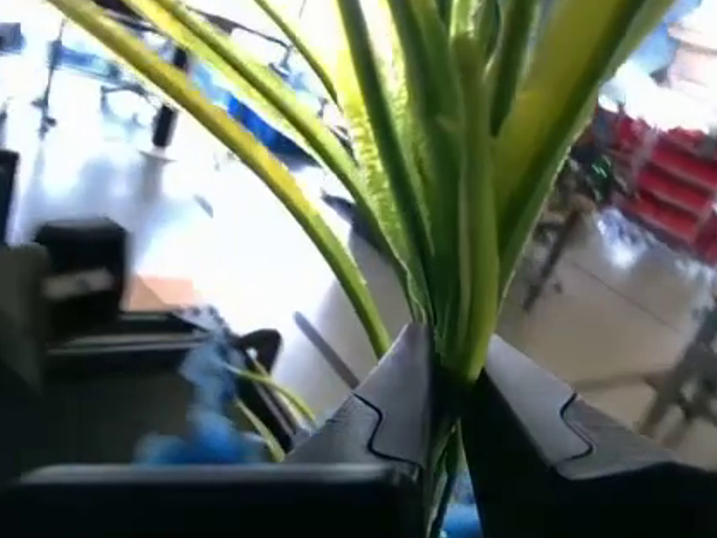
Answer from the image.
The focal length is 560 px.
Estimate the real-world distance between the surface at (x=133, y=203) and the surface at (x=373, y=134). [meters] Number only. 3.15
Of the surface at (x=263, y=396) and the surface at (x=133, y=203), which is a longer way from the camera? surface at (x=133, y=203)
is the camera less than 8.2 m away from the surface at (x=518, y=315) yes
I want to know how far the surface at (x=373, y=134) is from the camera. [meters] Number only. 0.10
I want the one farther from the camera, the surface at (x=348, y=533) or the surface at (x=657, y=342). surface at (x=657, y=342)
